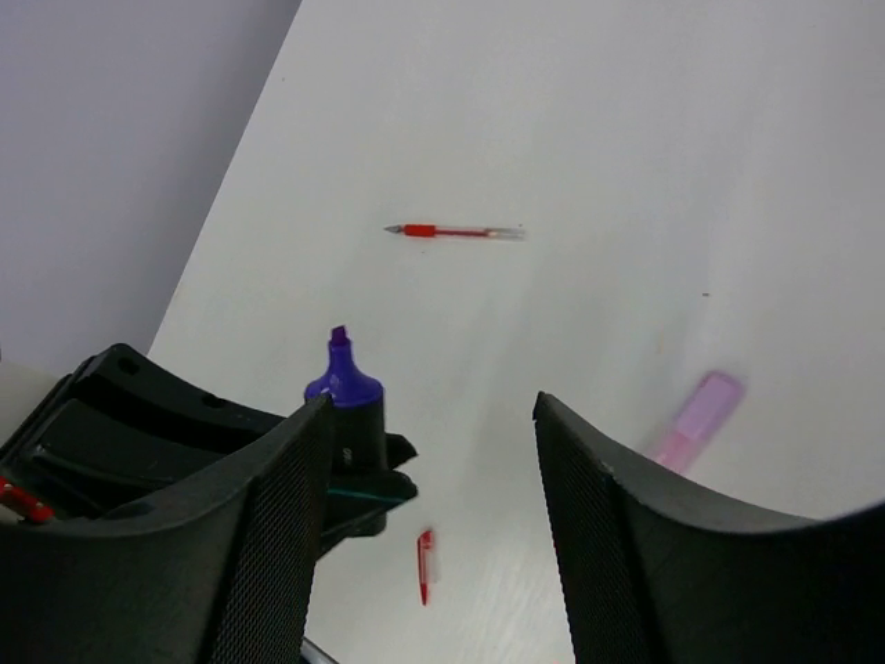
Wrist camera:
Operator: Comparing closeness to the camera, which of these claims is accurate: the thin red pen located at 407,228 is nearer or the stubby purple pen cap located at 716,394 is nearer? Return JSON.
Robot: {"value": "the stubby purple pen cap is nearer"}
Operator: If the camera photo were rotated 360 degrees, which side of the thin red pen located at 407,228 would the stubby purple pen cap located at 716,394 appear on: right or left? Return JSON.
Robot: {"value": "right"}
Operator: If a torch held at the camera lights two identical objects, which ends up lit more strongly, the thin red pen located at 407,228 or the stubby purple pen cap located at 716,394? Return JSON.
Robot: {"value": "the stubby purple pen cap"}
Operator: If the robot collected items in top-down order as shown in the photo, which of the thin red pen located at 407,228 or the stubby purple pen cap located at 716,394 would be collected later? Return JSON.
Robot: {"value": "the stubby purple pen cap"}
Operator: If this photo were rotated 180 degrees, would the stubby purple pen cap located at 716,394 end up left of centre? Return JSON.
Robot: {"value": "yes"}
